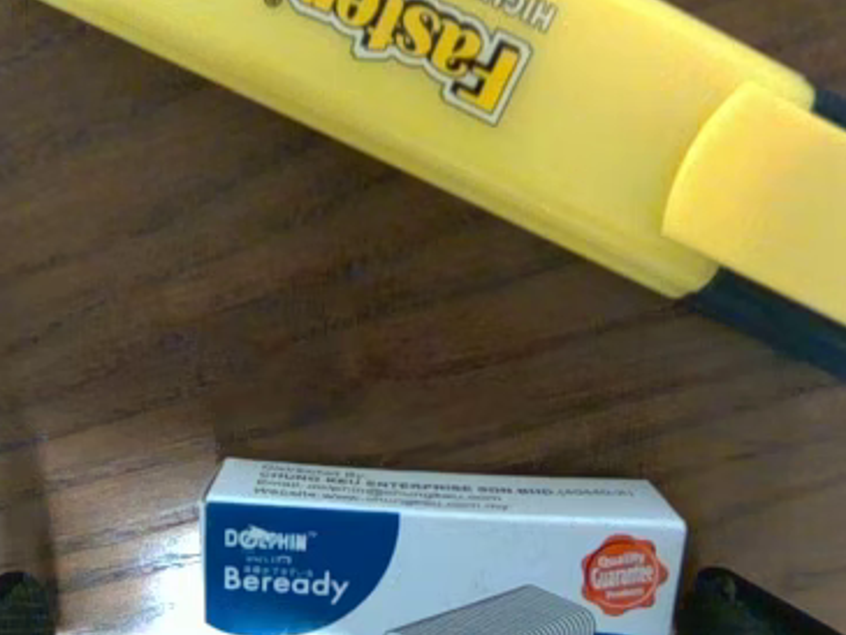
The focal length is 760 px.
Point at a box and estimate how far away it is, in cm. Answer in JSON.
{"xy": [439, 606], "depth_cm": 8.1}
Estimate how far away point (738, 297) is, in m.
0.074
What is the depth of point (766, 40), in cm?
8.1
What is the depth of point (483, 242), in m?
0.087
